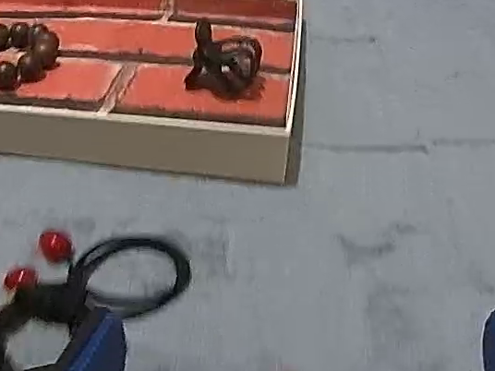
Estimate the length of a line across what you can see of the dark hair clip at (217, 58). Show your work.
True span ≈ 4.8 cm
Edges: (192, 53), (261, 69)
Apparent span = sqrt((261 - 192)^2 + (69 - 53)^2) = 71 px
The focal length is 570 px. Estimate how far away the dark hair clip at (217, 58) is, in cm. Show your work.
Distance = focal length * true span / apparent span = 570 * 4.8 / 71 = 38.5 cm
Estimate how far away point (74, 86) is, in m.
0.379
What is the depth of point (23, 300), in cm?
20.8
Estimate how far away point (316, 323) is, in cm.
24.0
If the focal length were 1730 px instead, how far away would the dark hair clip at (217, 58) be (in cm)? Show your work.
Distance = focal length * true span / apparent span = 1730 * 4.8 / 71 = 117.0 cm
